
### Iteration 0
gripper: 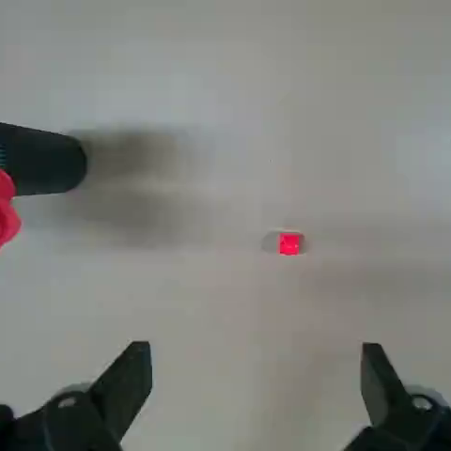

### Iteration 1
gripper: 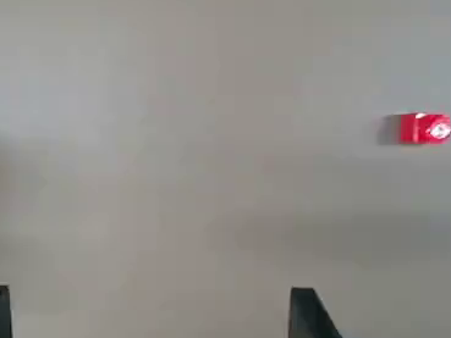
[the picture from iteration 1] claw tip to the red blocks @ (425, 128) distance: 43.4 cm
